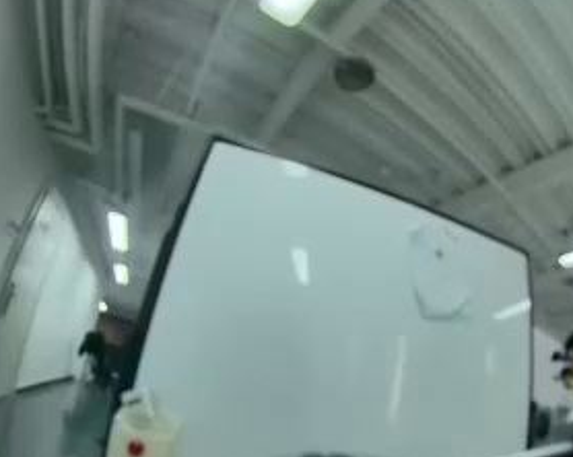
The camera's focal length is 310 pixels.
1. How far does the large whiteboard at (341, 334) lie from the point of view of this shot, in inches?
29.3 in.
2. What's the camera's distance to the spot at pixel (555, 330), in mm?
3523 mm.
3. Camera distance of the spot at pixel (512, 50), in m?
1.460 m.
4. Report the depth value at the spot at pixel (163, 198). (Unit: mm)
3294 mm.
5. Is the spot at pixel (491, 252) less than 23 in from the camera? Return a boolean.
False
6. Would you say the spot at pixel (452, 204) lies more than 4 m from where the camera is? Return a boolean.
False
